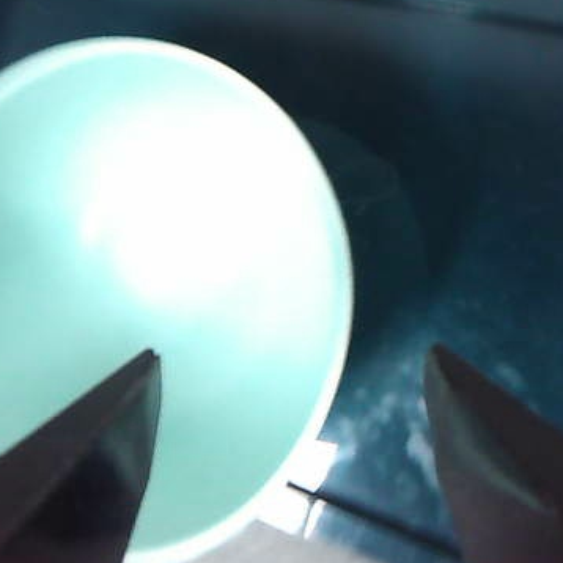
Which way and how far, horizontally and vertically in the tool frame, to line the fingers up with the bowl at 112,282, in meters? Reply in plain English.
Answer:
Shift 0.057 m to the left and 0.033 m down.
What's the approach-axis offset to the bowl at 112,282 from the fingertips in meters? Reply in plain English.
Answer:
Roughly 0.096 m ahead of the tips.
